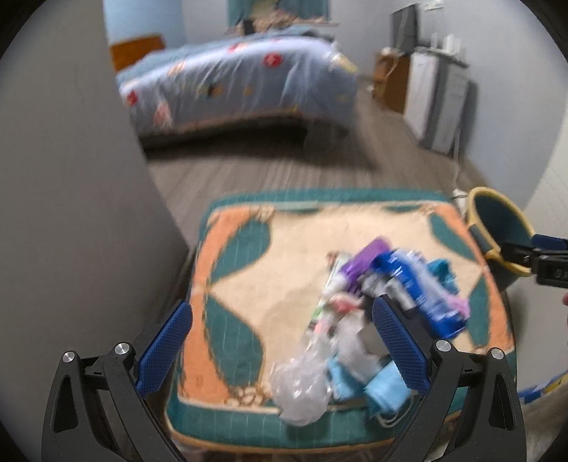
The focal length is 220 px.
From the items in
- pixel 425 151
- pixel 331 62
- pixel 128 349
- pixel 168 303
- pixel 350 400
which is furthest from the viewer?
pixel 425 151

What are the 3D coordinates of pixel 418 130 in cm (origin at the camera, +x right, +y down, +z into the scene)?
(80.1, -60.7, 106.5)

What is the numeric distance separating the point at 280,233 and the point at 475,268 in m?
0.36

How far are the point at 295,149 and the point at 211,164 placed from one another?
406 mm

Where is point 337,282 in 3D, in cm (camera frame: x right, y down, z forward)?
(6.6, 6.3, 26.3)

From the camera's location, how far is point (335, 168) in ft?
3.00

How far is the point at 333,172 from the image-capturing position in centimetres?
89.4

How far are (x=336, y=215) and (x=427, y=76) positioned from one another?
1.15 m

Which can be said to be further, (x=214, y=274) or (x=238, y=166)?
(x=238, y=166)

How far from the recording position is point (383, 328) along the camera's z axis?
3.67 inches

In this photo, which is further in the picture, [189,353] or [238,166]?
[238,166]

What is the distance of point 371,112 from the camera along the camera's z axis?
1.48 meters

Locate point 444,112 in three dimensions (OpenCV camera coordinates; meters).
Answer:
(0.878, -0.660, 0.869)

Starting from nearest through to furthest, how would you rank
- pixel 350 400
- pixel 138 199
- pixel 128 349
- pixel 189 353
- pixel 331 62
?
pixel 128 349 < pixel 350 400 < pixel 189 353 < pixel 138 199 < pixel 331 62

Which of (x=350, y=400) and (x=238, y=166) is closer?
(x=350, y=400)

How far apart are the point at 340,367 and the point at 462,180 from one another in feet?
3.83

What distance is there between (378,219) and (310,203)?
5.03 inches

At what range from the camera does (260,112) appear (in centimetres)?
87.6

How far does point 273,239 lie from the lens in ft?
1.20

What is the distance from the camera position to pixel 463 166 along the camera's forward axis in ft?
3.08

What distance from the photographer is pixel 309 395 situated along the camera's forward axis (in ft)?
0.55

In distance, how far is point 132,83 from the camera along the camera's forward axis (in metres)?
0.93

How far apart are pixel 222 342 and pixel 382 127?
4.882ft
